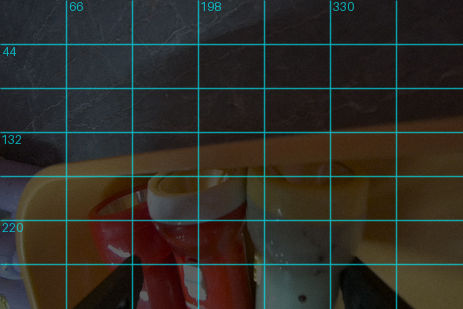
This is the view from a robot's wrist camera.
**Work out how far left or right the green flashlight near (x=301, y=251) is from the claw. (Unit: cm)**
2.1 cm to the right

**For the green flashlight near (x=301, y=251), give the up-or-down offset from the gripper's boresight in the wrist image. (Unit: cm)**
2.6 cm up

